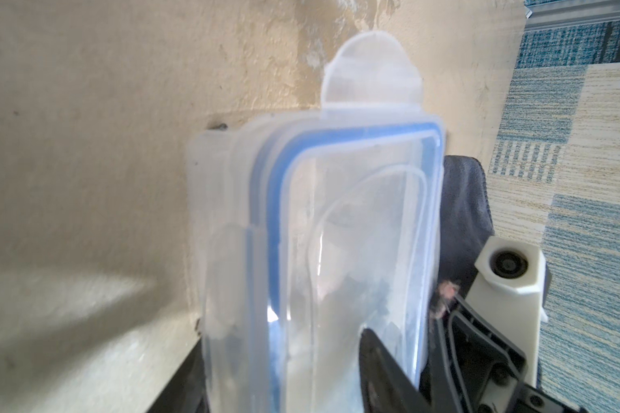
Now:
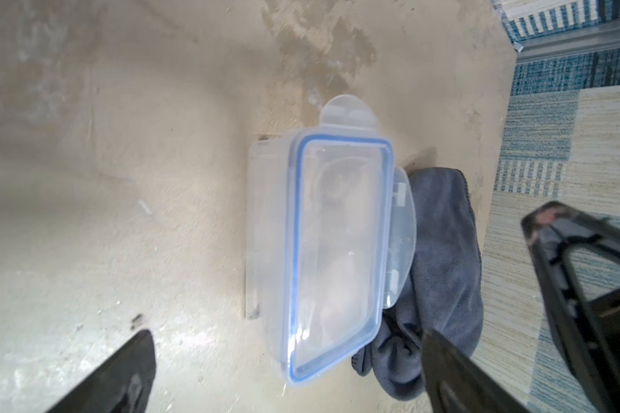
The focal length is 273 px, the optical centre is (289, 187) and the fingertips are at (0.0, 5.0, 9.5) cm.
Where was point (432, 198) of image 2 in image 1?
[449, 196]
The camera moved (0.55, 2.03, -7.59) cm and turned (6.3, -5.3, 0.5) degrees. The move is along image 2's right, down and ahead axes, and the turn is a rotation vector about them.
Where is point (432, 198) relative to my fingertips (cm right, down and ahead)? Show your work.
Match in image 1: (449, 196)
Lens distortion: small
Corrected for the turn = (449, 196) rotated by (-6.3, 5.3, -0.5) degrees = (487, 226)
Disparity in x = 487 − 432 = 55 px
Pixels from centre = 487 − 289 = 198 px
Depth = (focal length × move right − pixels from centre × move ahead) / disparity = (273 × 0.55 − 198 × (-7.59)) / 55 = (150.15 − (-1502.82)) / 55 = 1652.97 / 55 = 30.1 cm
Right of the camera = (x − centre x) × depth / focal length = (432 − 289) × 30.1 / 273 = 15.8 cm
Down from the camera = (y − centre y) × depth / focal length = (198 − 187) × 30.1 / 273 = 1.2 cm
From the fingertips = (right, down, depth) − fingertips = (15.8, 1.2, 30.1) − (0.0, 5.0, 9.5) = (15.8, -3.8, 20.6) cm
Between the fingers? no
